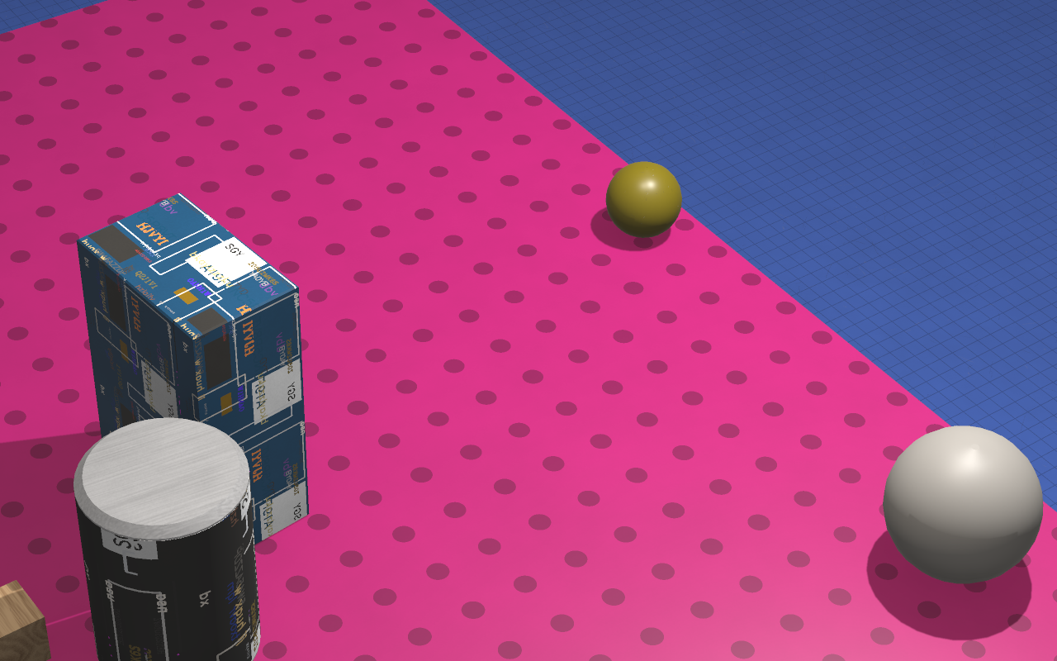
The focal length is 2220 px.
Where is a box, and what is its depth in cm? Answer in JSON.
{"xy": [200, 344], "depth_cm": 96.0}
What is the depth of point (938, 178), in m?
2.364
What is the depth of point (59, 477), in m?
1.091
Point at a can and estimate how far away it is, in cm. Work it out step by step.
Position in the image: (168, 544)
Edges: (81, 547), (254, 536)
Size in the image = √((254 - 81)² + (547 - 536)²) = 173 px
Physical size ≈ 7.3 cm
Depth = focal length · physical size / size in the image = 2220 · 7.3 / 173 = 93.7 cm
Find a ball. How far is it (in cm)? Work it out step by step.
Position in the image: (643, 199)
Edges: (606, 199), (681, 199)
Size in the image = 681 - 606 = 75 px
Physical size ≈ 4.2 cm
Depth = focal length · physical size / size in the image = 2220 · 4.2 / 75 = 124.3 cm
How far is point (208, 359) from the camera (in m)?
0.968
